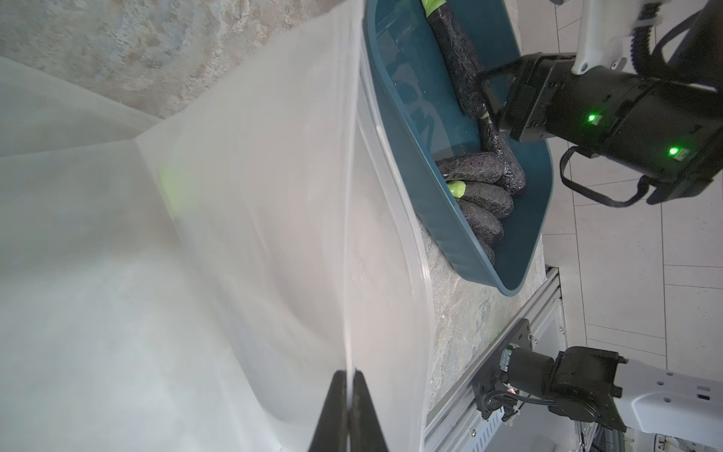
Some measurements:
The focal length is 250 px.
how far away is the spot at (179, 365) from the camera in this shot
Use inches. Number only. 6.7
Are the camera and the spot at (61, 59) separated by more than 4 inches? yes
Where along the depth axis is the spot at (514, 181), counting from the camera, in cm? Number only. 39.0
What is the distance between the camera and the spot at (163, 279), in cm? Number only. 16.5
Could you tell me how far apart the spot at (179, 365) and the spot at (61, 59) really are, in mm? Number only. 182
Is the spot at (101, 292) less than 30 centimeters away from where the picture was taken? yes
